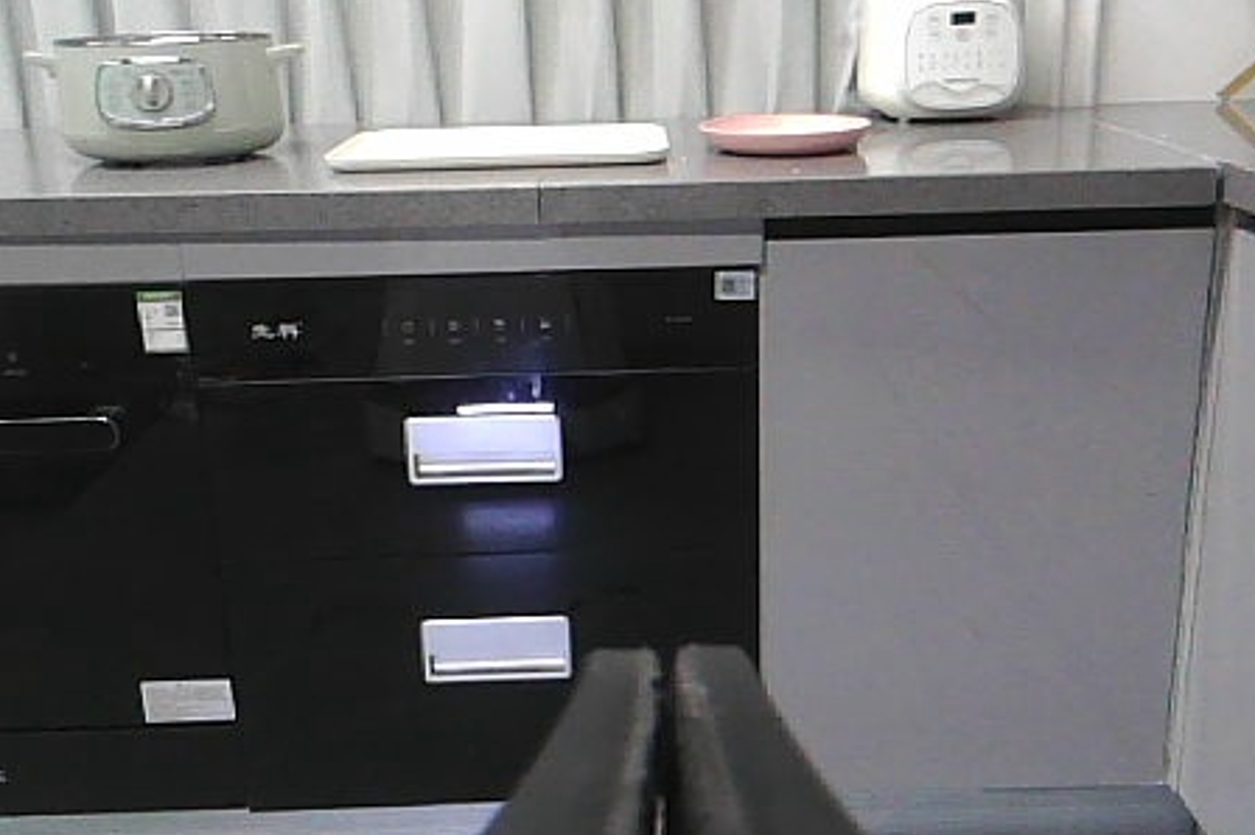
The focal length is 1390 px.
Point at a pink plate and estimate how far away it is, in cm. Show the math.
Location: (746, 133)
Endpoints: (704, 132), (858, 137)
Size in the image = √((858 − 704)² + (137 − 132)²) = 154 px
Actual size ≈ 17.6 cm
Depth = focal length × actual size / size in the image = 1390 × 17.6 / 154 = 158.9 cm
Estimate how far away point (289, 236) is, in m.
1.394
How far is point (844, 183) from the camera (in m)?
1.381
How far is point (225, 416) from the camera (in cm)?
145.3
